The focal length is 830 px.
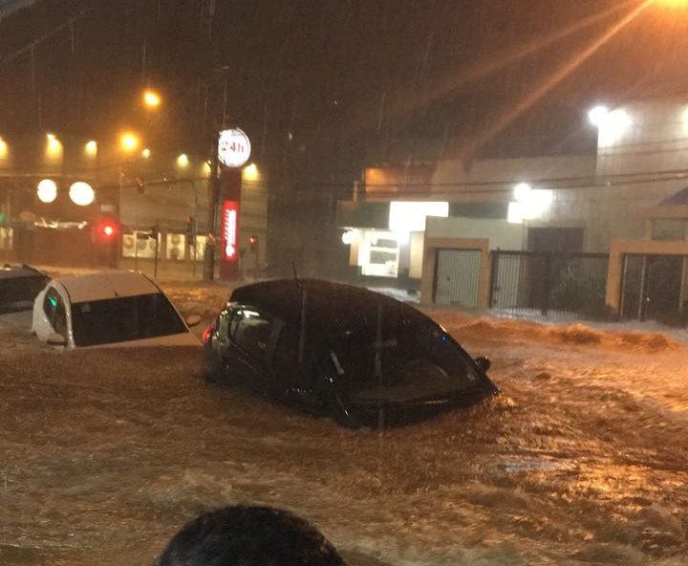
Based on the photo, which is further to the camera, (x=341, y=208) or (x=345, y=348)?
(x=341, y=208)

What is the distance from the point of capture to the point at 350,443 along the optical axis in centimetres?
602

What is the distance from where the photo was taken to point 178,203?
49312 mm

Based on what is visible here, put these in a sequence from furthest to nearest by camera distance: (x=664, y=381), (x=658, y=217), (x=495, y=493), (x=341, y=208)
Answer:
(x=341, y=208) → (x=658, y=217) → (x=664, y=381) → (x=495, y=493)

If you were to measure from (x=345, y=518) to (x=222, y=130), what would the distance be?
28.0 m

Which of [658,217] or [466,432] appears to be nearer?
[466,432]

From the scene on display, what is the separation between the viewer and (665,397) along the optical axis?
9.13 metres

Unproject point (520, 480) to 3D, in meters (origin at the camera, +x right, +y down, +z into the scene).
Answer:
(1.19, 1.33, 5.57)

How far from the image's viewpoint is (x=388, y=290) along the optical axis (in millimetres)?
36281

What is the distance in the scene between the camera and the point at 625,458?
6.37 metres

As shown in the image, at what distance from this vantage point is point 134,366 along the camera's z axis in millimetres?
8703

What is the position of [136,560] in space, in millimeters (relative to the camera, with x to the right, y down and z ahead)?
(-1044, 1394, 4148)

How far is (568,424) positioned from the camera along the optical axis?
7367 mm

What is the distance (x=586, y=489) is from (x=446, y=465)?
94 centimetres

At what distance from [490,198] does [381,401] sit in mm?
32107

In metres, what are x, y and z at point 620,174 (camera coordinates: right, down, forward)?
(9.74, -3.82, 29.08)

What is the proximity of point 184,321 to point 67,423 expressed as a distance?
3.70m

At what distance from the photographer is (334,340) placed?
661cm

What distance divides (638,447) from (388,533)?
312 centimetres

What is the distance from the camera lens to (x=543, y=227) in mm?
33438

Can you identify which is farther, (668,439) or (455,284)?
(455,284)

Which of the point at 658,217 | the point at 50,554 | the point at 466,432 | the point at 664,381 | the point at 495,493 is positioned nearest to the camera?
the point at 50,554

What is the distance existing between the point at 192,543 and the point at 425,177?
41257 millimetres
